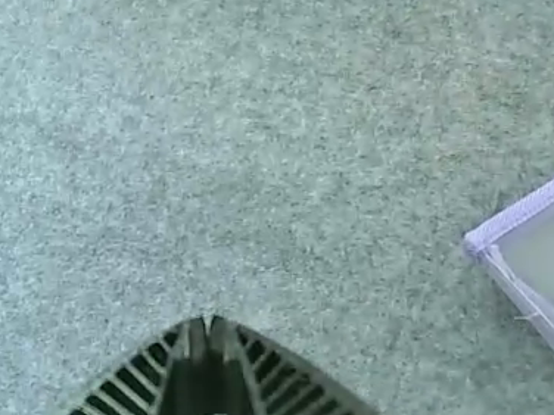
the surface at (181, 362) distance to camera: 5in.
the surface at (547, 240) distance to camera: 11in.
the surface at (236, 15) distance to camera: 13in.
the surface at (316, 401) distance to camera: 4in.
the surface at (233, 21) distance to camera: 13in.
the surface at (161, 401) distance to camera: 4in.
